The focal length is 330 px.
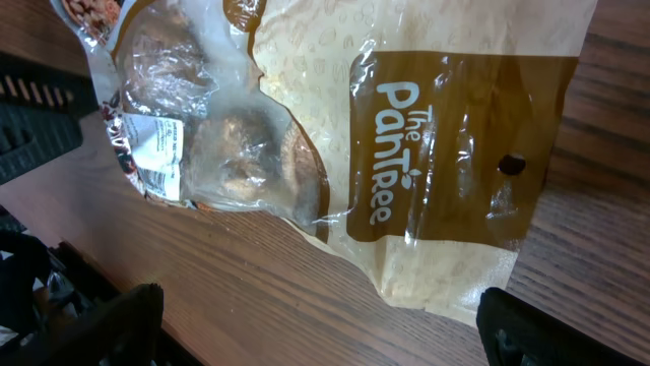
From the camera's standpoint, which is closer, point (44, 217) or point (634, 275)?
point (634, 275)

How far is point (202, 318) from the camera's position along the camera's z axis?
0.982 ft

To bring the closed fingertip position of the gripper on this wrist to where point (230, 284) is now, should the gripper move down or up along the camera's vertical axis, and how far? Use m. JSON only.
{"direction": "down", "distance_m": 0.043}

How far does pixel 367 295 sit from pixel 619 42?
14.3 cm

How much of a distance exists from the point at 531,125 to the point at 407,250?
0.061m

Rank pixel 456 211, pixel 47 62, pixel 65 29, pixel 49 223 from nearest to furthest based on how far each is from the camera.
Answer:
pixel 456 211 < pixel 65 29 < pixel 47 62 < pixel 49 223

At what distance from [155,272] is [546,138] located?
334mm

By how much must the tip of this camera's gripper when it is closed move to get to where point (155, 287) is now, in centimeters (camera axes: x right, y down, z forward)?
(-4.7, -0.5, -0.2)

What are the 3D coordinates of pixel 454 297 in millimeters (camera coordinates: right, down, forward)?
(56, 48, 138)

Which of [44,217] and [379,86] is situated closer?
[379,86]

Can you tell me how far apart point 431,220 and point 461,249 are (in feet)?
0.059

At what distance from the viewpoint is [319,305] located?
0.201 m

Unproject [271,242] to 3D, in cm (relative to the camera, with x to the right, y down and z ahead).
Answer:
(-3.1, 3.7, 20.3)

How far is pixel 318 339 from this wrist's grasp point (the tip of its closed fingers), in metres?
0.137

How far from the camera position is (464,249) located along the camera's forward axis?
0.126 meters

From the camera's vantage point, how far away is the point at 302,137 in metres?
0.124

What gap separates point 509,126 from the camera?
10.4cm

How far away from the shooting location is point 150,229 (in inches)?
11.37

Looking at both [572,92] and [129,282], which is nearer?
[572,92]

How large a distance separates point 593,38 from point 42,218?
0.620m

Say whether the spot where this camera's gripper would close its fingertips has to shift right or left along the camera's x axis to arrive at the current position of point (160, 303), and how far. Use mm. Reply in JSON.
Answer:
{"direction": "left", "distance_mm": 47}

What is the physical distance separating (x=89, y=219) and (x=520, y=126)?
0.420 meters

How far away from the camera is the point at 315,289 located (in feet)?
0.647

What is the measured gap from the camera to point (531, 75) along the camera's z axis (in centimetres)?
9.7

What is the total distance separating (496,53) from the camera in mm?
95

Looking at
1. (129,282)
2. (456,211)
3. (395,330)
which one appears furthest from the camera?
(129,282)

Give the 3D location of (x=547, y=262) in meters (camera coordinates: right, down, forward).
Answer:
(0.083, 0.030, 0.120)
